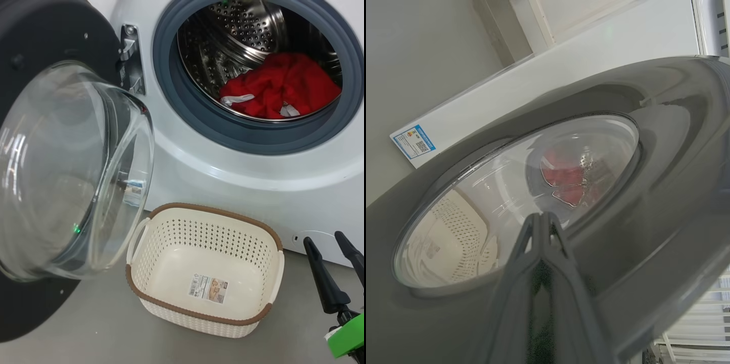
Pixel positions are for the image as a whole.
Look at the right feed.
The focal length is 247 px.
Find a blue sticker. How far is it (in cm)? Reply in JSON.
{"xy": [413, 143], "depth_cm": 58.8}
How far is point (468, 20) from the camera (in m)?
1.017
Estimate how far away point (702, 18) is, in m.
0.309
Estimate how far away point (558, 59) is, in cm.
39.3
